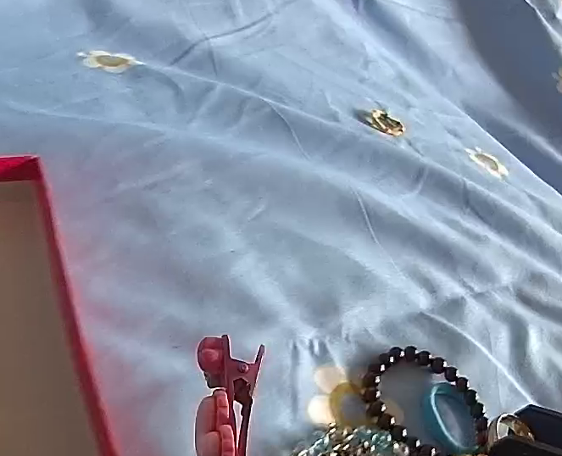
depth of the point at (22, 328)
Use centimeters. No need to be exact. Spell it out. Nineteen centimetres.
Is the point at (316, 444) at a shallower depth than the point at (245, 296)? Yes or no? Yes.
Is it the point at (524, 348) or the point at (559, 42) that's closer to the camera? The point at (524, 348).
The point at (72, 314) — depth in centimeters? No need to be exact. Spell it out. Eighteen centimetres.
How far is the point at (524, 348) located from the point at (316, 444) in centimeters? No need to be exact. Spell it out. Fifteen centimetres.
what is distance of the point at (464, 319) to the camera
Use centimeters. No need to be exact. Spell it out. Twenty-seven centimetres.
